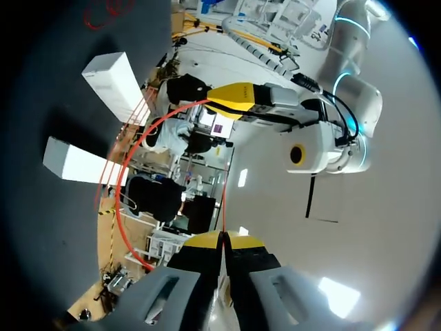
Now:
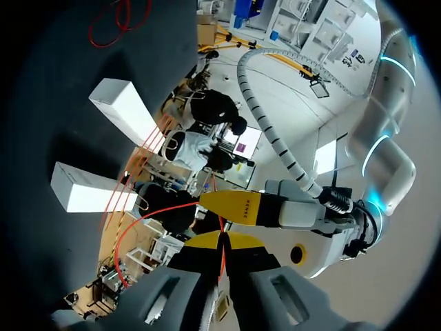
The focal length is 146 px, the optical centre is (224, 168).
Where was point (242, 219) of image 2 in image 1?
[243, 99]
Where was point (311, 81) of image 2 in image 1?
[281, 56]
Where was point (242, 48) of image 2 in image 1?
[210, 32]
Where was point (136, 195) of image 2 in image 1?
[127, 169]
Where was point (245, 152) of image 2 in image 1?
[223, 133]
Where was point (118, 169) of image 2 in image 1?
[107, 149]
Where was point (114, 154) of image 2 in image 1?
[102, 132]
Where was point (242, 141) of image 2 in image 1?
[218, 122]
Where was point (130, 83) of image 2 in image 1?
[124, 53]
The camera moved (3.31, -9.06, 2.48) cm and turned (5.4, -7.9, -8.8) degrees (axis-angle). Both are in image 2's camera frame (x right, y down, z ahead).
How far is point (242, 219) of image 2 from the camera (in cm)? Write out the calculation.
In image 1: (243, 99)
Lens distortion: too large to triangulate
Depth: about 10.6 cm
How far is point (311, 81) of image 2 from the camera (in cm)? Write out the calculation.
In image 1: (281, 56)
Lens distortion: too large to triangulate
Depth: about 130.0 cm
